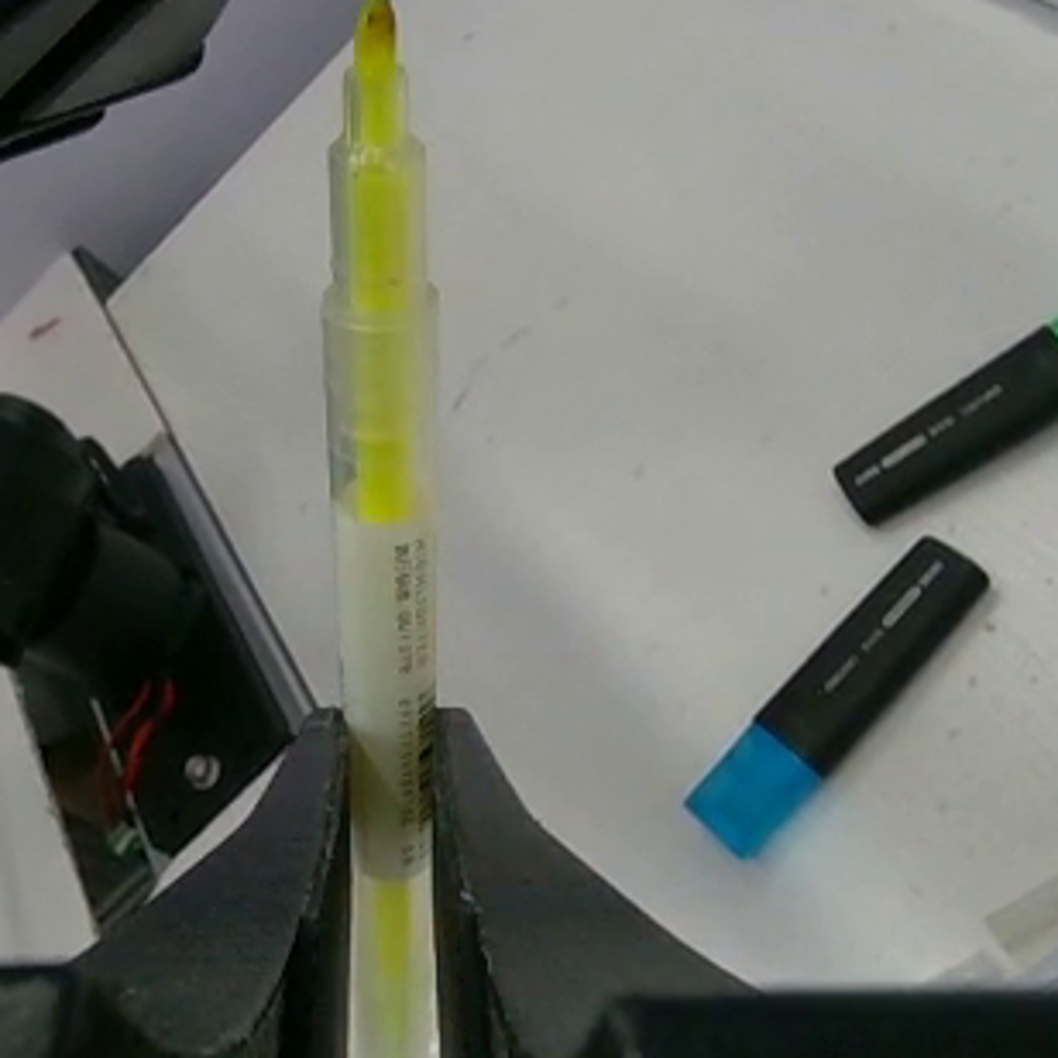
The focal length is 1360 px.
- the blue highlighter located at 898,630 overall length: 4.1 inches
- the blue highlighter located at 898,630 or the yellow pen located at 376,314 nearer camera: the yellow pen
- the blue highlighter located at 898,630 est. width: 1.0 inches
